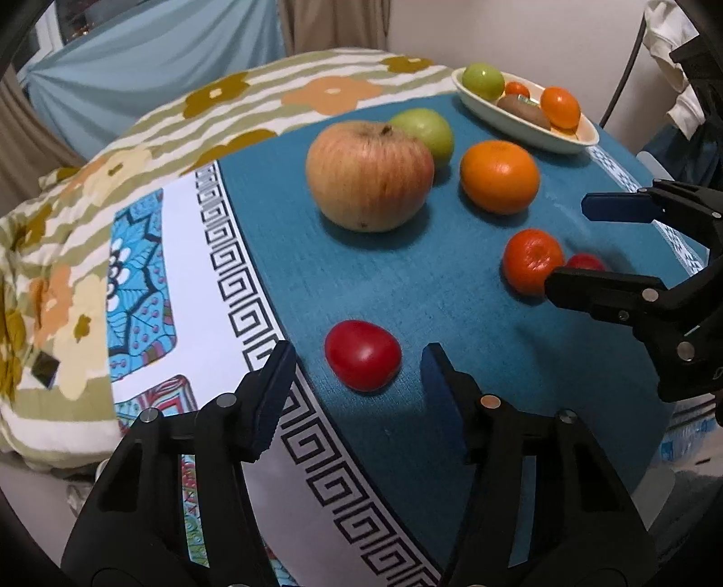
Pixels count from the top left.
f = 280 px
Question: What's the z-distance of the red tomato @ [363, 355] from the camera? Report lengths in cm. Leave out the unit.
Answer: 11.2

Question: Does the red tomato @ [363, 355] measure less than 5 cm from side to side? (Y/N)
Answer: Y

